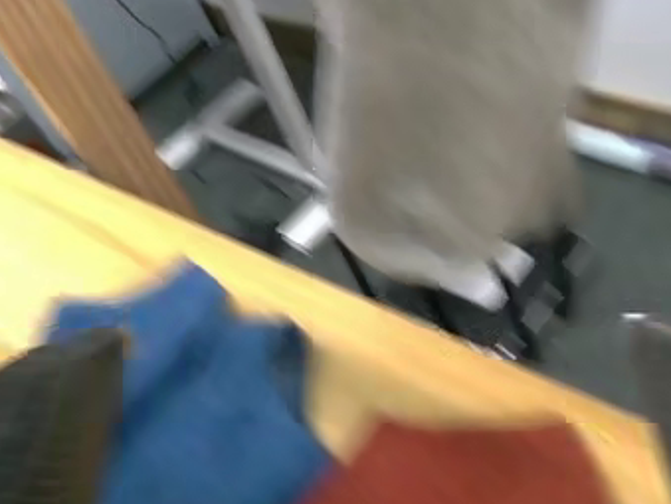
Next: the point at (18,38) or the point at (513,408), which is closer to the camera? point at (513,408)
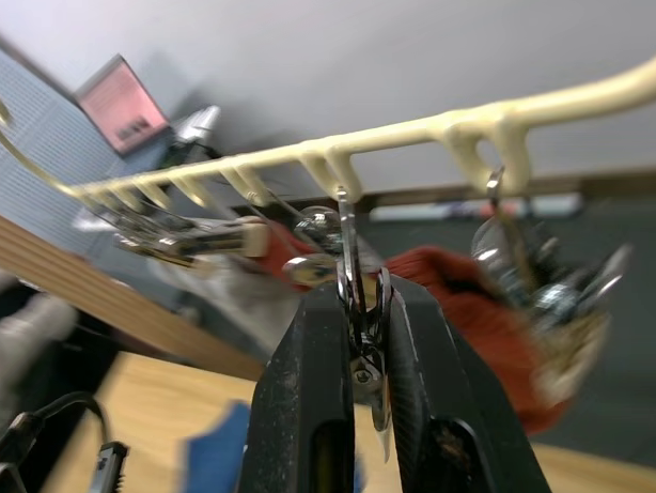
Next: the point at (72,266) or the point at (395,304), which is closer to the camera? point at (395,304)
